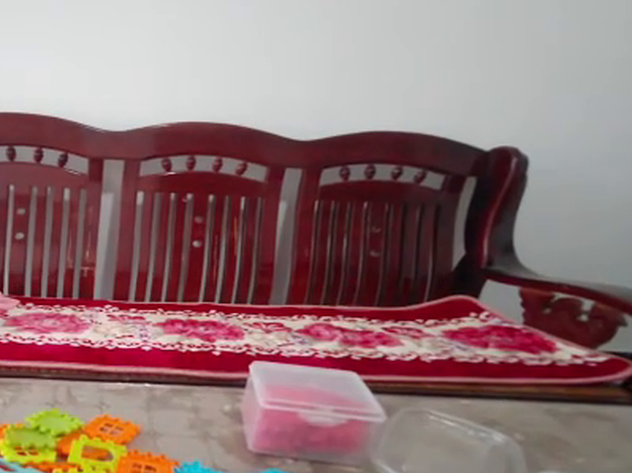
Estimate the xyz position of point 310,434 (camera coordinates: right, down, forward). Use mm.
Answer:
(-1, 270, 538)

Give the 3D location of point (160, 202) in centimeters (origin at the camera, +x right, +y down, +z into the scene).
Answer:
(-40.4, -13.6, 137.1)

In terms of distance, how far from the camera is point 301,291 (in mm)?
1560

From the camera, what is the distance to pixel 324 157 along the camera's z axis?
1.555 metres

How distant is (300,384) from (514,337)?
1.077 m

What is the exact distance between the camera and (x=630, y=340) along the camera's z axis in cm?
139.7

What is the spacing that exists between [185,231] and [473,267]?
836 mm

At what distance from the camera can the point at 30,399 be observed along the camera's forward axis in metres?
0.504

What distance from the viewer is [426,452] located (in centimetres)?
56.4

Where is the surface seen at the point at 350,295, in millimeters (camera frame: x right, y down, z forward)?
(90, 231, 1623)

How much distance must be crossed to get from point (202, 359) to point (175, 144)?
806mm

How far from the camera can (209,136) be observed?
141.6 cm

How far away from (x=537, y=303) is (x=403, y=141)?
66.1 cm

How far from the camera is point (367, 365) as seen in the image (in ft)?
3.618

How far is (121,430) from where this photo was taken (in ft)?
1.601

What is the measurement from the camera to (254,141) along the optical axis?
57.59 inches
